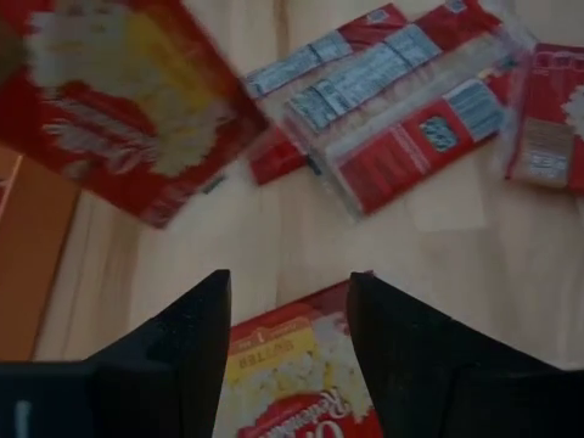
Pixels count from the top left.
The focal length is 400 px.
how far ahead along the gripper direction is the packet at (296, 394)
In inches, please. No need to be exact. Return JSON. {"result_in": 3}
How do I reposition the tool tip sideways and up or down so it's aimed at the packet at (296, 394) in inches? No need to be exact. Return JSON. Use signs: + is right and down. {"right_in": 0, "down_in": 5}
